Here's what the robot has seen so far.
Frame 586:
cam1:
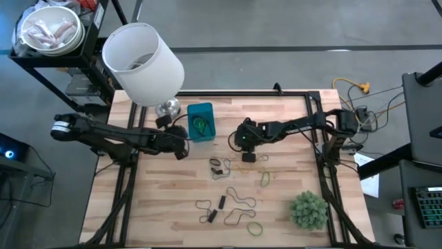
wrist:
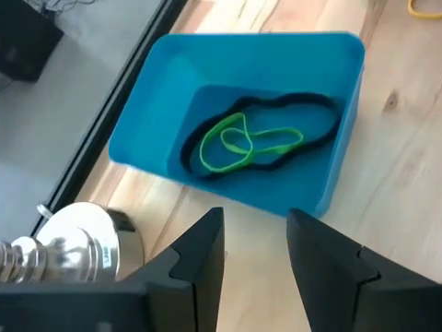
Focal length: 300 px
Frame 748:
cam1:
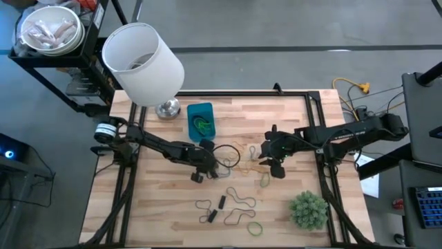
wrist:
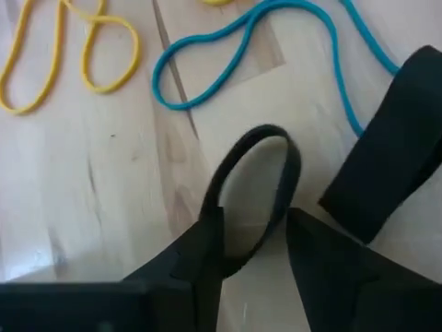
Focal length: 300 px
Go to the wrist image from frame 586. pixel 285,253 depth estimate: 23 centimetres.
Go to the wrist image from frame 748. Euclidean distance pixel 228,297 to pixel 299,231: 4 centimetres.
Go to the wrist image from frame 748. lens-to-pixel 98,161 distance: 14 centimetres.
